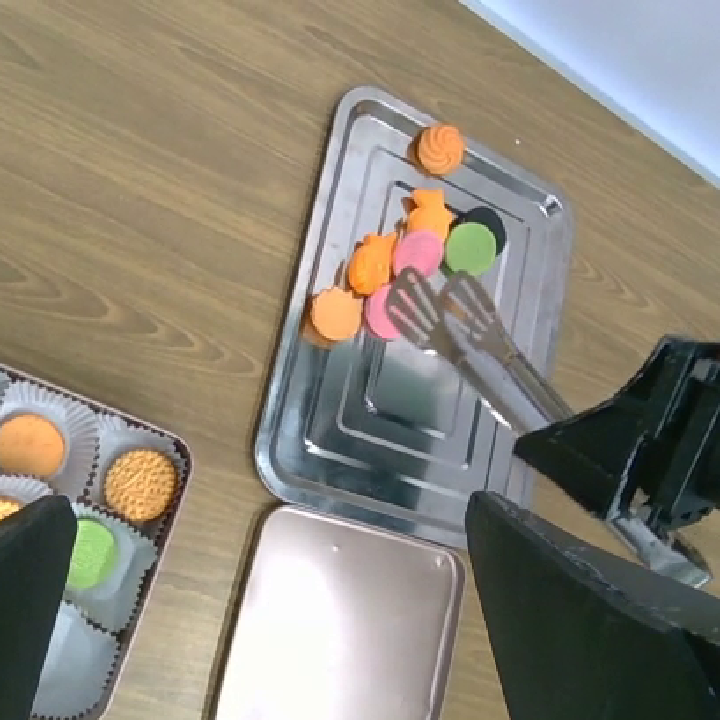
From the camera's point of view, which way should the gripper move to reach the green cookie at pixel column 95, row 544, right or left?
left

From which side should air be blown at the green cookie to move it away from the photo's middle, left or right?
right

